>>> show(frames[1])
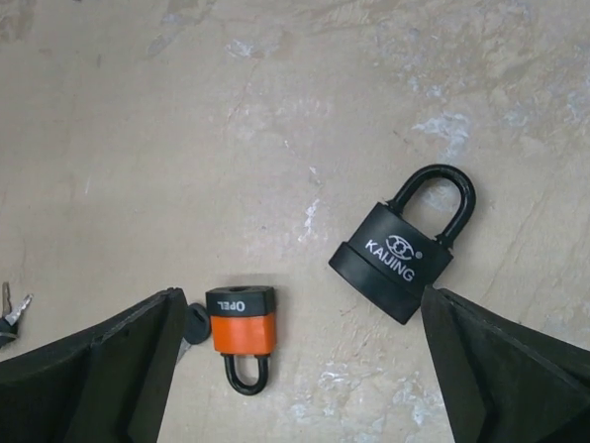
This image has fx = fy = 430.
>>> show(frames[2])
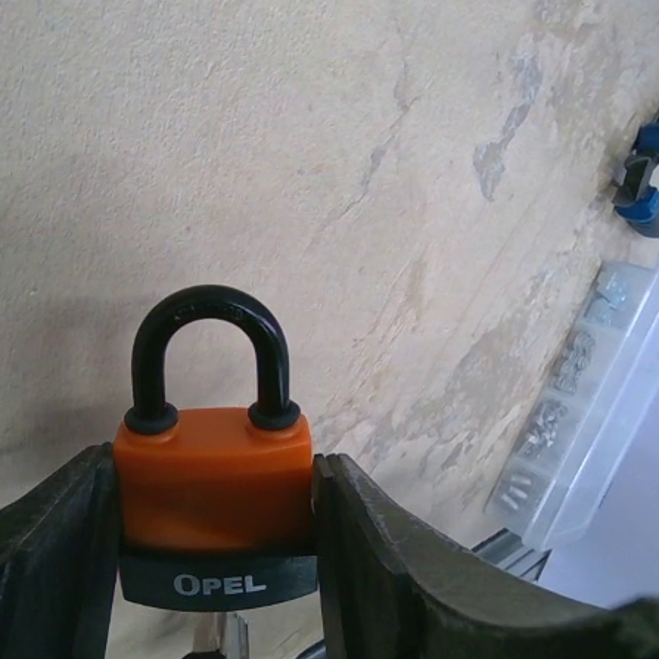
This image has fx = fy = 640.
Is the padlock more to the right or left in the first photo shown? right
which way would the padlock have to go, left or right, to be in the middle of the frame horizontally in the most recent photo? right
